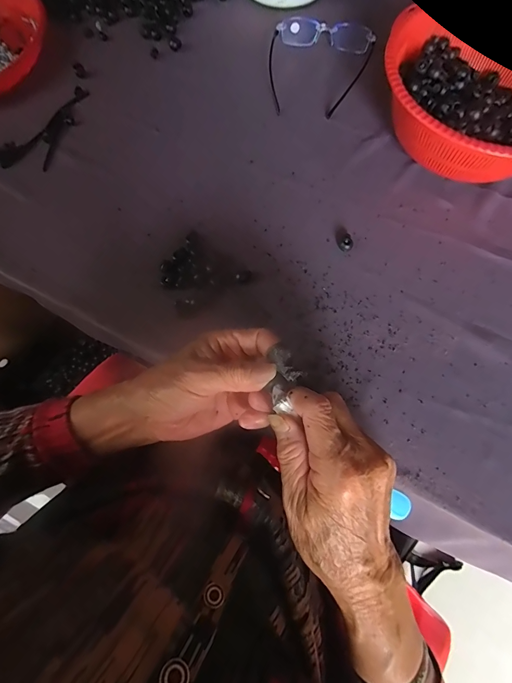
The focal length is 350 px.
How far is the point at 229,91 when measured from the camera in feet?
1.535

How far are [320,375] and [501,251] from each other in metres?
0.250

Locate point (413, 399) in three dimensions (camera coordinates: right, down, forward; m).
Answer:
(0.157, 0.058, 0.346)

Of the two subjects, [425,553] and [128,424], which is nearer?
[128,424]

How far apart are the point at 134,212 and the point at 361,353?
1.017 feet

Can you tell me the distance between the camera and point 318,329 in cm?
36.9

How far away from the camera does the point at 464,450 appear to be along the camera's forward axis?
1.093 ft

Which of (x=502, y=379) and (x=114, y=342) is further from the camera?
(x=114, y=342)

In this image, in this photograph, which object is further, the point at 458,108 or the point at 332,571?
the point at 458,108

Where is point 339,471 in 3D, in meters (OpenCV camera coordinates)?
(0.048, 0.074, 0.198)

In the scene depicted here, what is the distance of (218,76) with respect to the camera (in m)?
0.475

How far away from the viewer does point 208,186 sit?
42.5cm

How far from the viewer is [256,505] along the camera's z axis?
0.988ft

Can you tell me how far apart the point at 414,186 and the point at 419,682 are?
1.497 feet

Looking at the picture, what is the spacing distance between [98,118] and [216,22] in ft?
0.767

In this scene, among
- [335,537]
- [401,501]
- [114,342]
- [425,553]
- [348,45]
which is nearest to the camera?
[335,537]

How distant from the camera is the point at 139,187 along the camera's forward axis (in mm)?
424

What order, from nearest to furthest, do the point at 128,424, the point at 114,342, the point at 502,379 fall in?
1. the point at 128,424
2. the point at 502,379
3. the point at 114,342

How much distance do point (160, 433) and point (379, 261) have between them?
294 mm

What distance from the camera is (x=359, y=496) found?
20.0cm

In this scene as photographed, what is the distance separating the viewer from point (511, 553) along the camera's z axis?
31.2cm

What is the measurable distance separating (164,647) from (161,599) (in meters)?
0.026

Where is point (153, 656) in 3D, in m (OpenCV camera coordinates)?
(-0.055, 0.169, 0.187)
